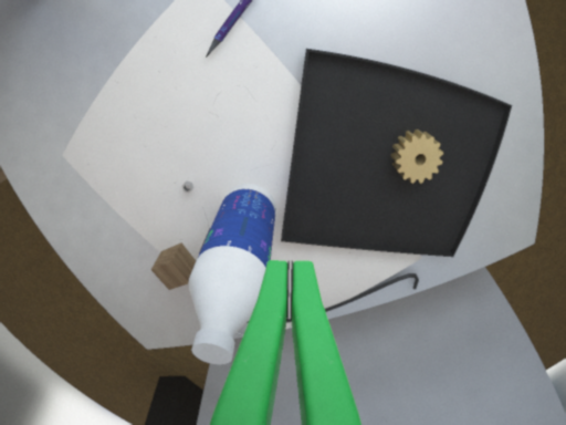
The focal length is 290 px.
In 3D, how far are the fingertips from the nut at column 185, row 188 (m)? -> roughly 0.273 meters
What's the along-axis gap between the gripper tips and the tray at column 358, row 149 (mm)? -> The tray at column 358, row 149: 227 millimeters.
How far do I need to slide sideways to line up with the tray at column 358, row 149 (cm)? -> 7.7 centimeters to the right, roughly.
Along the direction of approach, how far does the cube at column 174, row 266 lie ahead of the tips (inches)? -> 7.6 inches.
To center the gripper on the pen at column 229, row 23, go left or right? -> Left for the pen at column 229, row 23.
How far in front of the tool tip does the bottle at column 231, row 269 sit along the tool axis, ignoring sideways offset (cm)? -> The bottle at column 231, row 269 is 8.1 centimeters ahead.
